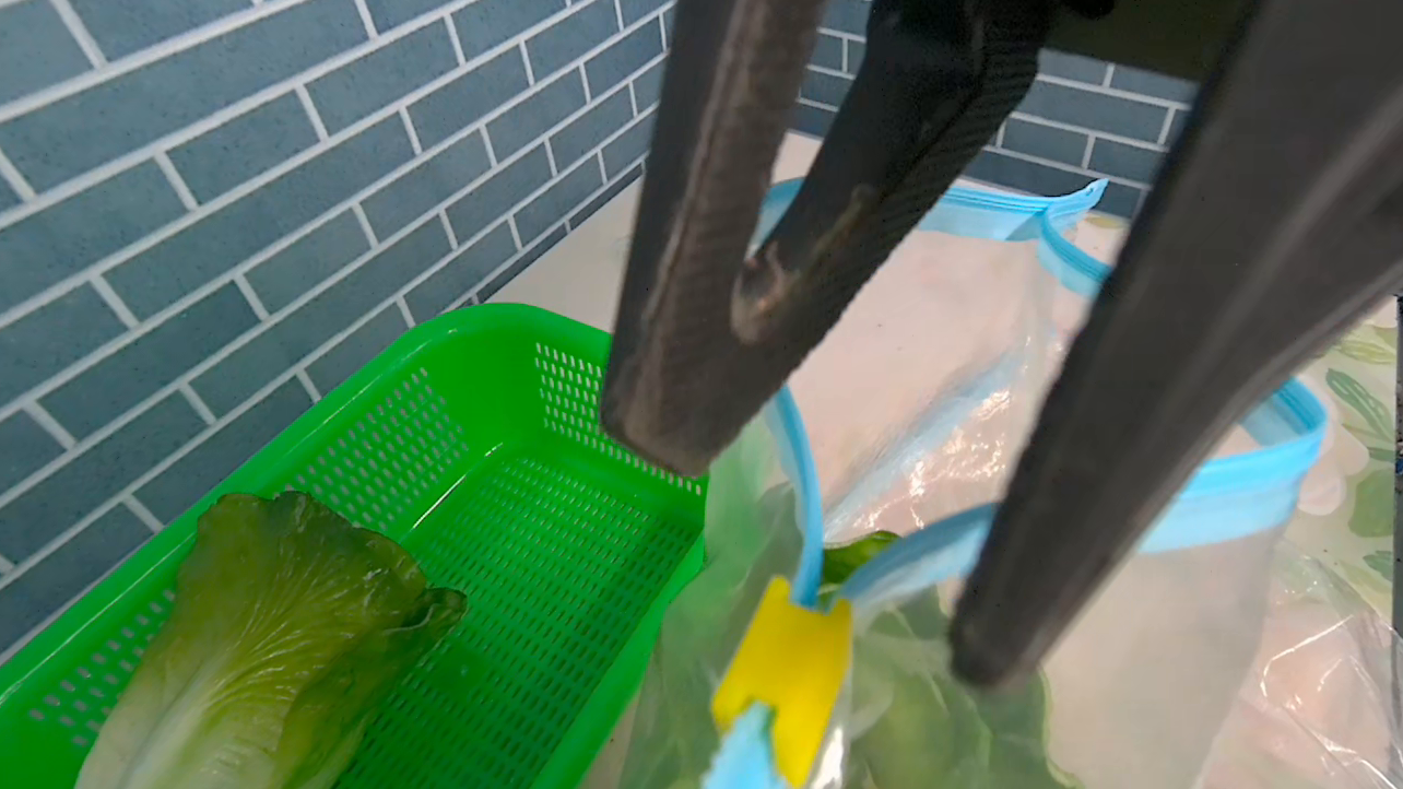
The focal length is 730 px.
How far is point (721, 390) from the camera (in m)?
0.086
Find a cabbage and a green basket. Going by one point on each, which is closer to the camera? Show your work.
Cabbage: pixel (302, 621), depth: about 34.3 cm
Green basket: pixel (456, 447), depth: about 50.1 cm
Depths: 34.3 < 50.1
Closer: cabbage
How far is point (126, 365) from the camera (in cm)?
44.0
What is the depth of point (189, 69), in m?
0.417
